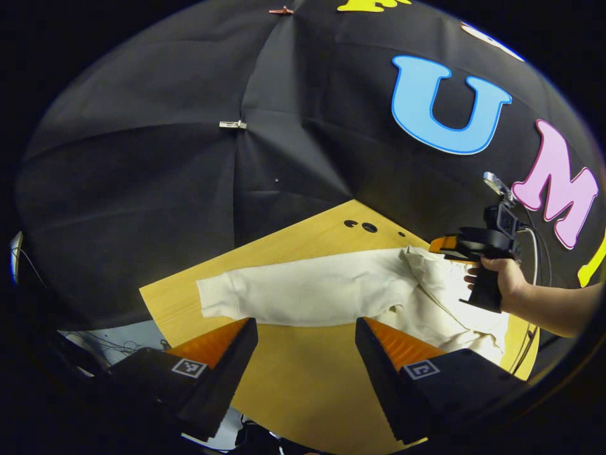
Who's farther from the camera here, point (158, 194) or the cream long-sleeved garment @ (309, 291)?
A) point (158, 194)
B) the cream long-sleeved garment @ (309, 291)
A) point (158, 194)
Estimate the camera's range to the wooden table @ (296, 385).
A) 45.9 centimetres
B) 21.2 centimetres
B) 21.2 centimetres
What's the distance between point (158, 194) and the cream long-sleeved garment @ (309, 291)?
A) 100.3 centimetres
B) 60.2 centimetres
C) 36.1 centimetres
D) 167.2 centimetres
B) 60.2 centimetres
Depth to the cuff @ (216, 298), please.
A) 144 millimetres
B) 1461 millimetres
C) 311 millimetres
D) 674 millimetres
C) 311 millimetres
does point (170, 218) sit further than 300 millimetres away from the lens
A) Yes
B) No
A) Yes
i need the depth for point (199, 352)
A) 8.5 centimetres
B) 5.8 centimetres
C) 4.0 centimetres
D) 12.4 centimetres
A) 8.5 centimetres
